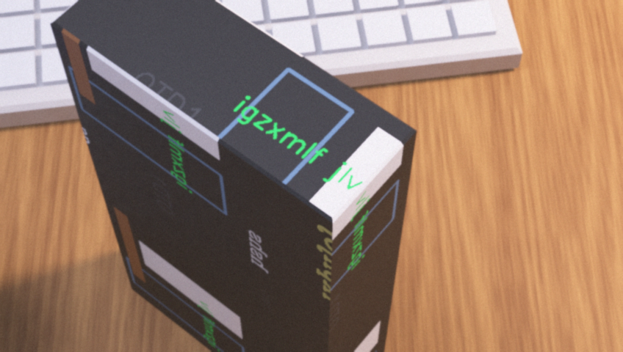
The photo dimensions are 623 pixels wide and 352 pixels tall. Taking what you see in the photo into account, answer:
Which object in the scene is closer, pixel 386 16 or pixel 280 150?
pixel 280 150

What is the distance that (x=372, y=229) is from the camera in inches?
11.86

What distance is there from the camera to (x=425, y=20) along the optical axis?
0.484m

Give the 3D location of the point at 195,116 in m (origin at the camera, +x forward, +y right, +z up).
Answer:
(0.284, -0.028, 0.015)

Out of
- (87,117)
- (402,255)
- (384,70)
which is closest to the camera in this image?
(87,117)

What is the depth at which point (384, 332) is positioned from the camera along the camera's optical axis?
1.271ft

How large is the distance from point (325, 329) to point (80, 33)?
106 millimetres

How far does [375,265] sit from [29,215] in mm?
183

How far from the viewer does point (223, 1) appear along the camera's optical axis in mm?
489

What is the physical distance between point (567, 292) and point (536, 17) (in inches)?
5.21

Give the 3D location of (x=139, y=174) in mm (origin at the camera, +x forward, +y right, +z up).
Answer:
(337, -50, 1)

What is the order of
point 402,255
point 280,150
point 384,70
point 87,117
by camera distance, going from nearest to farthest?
point 280,150 → point 87,117 → point 402,255 → point 384,70

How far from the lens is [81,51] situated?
29.9cm

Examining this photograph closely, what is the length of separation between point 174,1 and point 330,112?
53mm

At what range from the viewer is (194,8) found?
0.301 m

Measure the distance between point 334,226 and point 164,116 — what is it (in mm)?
54

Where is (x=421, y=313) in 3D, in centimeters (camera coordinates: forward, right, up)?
(43.4, 4.1, -5.2)

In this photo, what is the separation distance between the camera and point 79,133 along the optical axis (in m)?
0.475

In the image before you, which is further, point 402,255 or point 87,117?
point 402,255

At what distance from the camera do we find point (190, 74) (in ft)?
0.953

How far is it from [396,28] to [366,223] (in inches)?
7.98

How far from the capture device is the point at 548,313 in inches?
17.10
